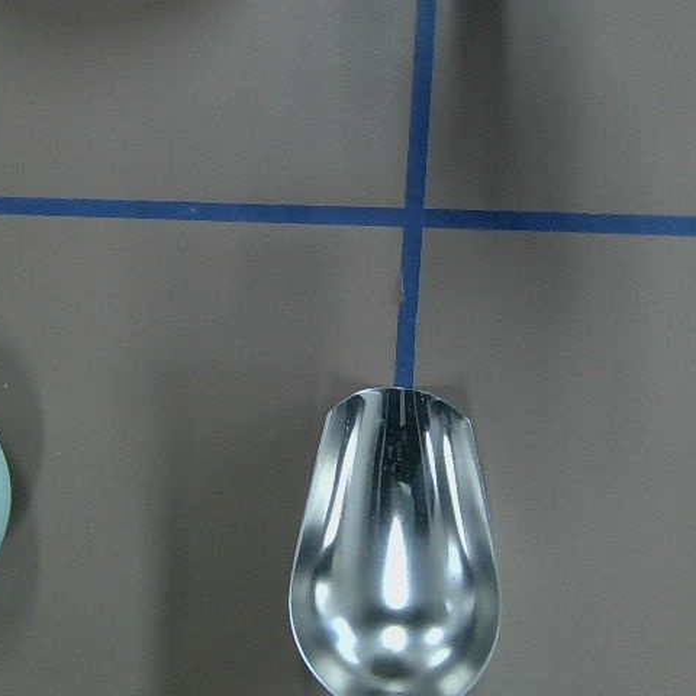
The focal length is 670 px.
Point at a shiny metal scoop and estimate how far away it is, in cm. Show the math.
Position in the image: (393, 593)
Edges: (299, 542), (492, 542)
Apparent size = 492 − 299 = 193 px
True size ≈ 9.4 cm
Depth = focal length × true size ÷ apparent size = 670 × 9.4 ÷ 193 = 32.6 cm
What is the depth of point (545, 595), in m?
0.341
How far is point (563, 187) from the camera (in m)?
0.344
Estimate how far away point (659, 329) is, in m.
0.337
